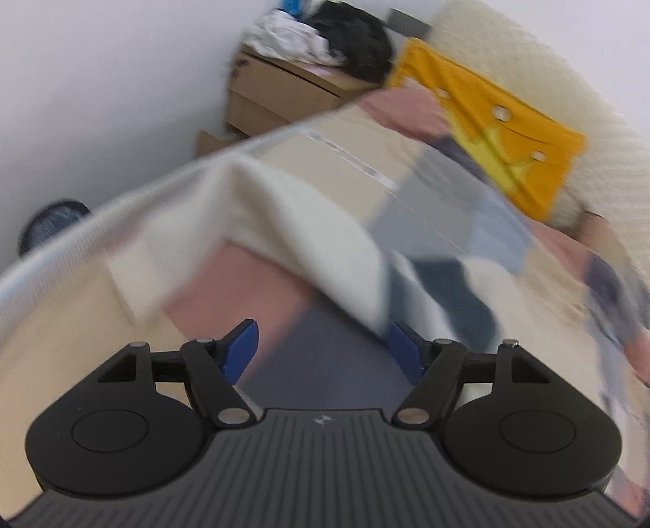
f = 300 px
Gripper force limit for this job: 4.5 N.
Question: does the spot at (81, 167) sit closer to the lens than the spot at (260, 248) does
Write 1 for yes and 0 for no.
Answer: 0

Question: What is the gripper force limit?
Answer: 4.5 N

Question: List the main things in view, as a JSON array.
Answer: ["bed", "patchwork-patterned bedding", "white and dark blue-grey cloth", "yellow pillow", "cream headboard", "brown nightstand", "white cloth", "black cloth", "dark round object", "gripper"]

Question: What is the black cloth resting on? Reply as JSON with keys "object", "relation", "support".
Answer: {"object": "black cloth", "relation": "on", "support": "brown nightstand"}

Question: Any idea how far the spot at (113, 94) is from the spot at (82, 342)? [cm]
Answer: 69.3 centimeters

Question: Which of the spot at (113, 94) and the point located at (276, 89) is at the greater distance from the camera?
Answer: the point located at (276, 89)

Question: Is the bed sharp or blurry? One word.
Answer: Blurry

